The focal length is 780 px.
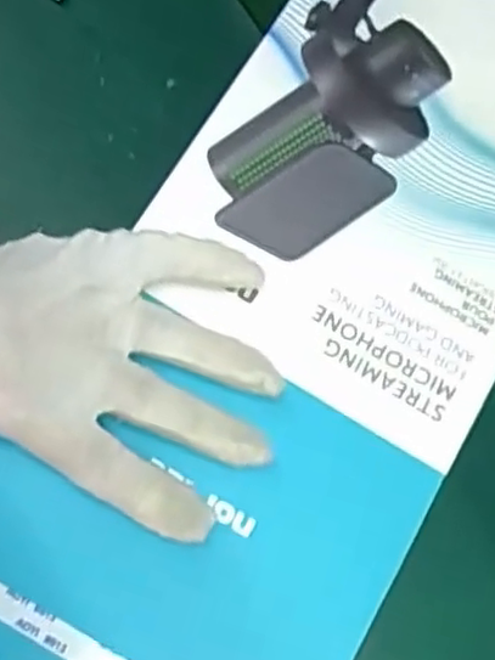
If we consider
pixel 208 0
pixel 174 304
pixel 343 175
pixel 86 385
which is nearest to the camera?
pixel 86 385

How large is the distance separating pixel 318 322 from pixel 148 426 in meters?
0.078

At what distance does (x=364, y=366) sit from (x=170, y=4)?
10.74 inches

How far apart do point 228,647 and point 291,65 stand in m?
0.227

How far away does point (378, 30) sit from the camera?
1.096 feet

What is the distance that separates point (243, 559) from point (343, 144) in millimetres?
167

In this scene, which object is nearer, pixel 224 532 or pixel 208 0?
pixel 224 532

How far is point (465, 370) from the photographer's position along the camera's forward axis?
0.982 ft

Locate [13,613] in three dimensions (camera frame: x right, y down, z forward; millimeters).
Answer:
(-77, 93, 249)

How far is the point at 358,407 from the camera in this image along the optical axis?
29.2 cm

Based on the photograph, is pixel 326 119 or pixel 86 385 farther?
pixel 326 119

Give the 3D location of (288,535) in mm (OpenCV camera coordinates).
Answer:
(14, 73, 273)

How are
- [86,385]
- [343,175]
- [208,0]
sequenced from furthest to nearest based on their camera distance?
[208,0] → [343,175] → [86,385]

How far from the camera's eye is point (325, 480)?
0.280 metres

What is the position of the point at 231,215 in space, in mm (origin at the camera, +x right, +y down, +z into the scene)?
(-6, -44, 303)

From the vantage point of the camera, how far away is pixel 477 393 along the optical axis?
0.299 meters

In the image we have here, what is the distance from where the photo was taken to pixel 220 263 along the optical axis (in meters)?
0.283

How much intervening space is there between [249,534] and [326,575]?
3.0cm

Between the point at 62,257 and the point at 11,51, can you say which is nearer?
the point at 62,257

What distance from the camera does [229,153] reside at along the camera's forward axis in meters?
0.309

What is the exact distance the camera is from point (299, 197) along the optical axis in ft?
1.013

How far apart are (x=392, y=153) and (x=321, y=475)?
133 millimetres

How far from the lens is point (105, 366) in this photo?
0.262 m
